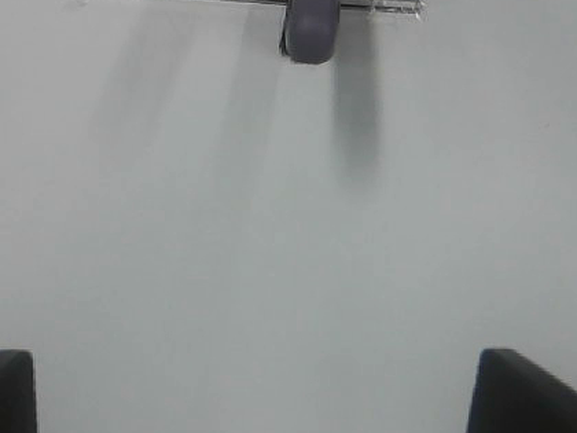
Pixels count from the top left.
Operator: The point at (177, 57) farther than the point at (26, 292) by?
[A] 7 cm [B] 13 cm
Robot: B
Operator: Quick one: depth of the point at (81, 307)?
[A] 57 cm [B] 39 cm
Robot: B
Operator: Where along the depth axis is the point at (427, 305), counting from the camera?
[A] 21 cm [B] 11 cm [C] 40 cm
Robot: C
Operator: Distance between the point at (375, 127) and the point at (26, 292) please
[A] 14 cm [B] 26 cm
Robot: B
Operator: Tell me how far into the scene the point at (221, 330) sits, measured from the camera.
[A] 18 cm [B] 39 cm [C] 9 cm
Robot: B
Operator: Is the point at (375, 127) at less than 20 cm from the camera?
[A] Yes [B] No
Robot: B
